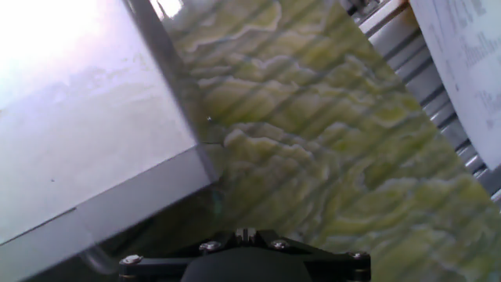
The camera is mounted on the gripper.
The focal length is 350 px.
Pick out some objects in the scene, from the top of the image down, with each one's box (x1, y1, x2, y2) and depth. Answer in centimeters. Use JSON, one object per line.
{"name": "white printed paper", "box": [410, 0, 501, 170], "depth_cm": 48.1}
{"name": "metal dish rack", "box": [341, 0, 501, 205], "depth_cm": 48.8}
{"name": "white printed paper", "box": [0, 0, 196, 245], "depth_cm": 20.5}

